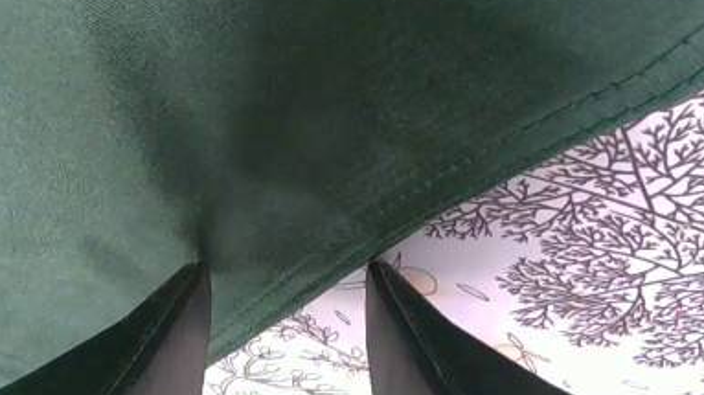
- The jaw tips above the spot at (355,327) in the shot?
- Yes.
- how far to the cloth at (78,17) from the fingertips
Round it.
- 7 cm.
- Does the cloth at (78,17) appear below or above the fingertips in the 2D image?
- Above.
